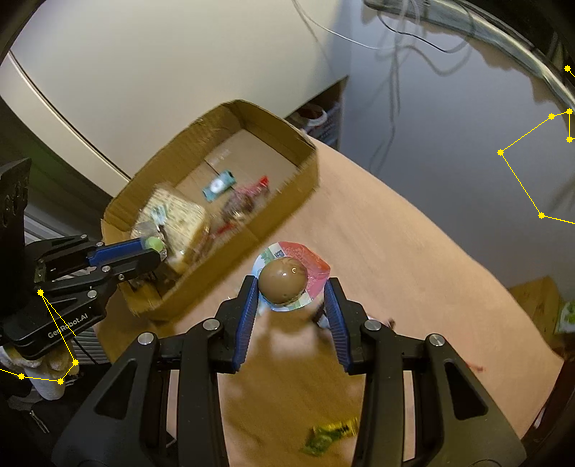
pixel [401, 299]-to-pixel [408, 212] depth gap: 3.3 centimetres
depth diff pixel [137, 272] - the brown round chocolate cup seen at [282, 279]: 2.1 centimetres
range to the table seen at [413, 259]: 21.3 centimetres
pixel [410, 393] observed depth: 15.9 centimetres
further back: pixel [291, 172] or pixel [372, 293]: pixel [291, 172]
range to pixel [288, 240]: 24.1 centimetres
